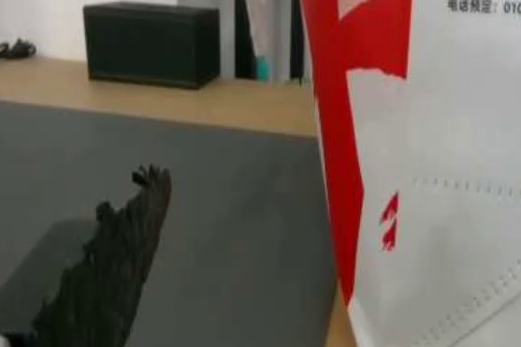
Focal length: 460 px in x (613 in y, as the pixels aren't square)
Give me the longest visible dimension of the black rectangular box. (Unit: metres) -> 0.224
